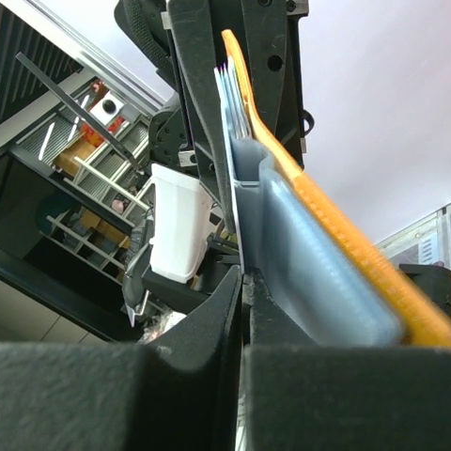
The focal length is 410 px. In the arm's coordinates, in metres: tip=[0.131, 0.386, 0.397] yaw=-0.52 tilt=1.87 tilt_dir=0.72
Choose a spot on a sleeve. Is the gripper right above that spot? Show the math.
Sleeve: at (310, 258)
Going straight down, the gripper lands: right of the picture
Offset right in the picture ≈ 0.034 m (measured parallel to the ground, though from here the point appears left of the landing spot)
Offset up in the picture ≈ -0.038 m
Picture right, in the arm's axes = (cos(yaw), sin(yaw)) = (cos(-0.52), sin(-0.52)) = (0.868, -0.497)
Picture up, in the arm's axes = (-sin(yaw), cos(yaw)) = (0.497, 0.868)
Move = offset right · picture right + offset up · picture up = 0.034 · (0.868, -0.497) + (-0.038) · (0.497, 0.868) = (0.011, -0.050) m
New position = tip + move = (0.131, 0.386) + (0.011, -0.050) = (0.142, 0.336) m
Distance to move = √(0.011² + (-0.050)²) = 0.051 m
Lined up (within 0.02 m)? 0.051 ≥ 0.02, so no
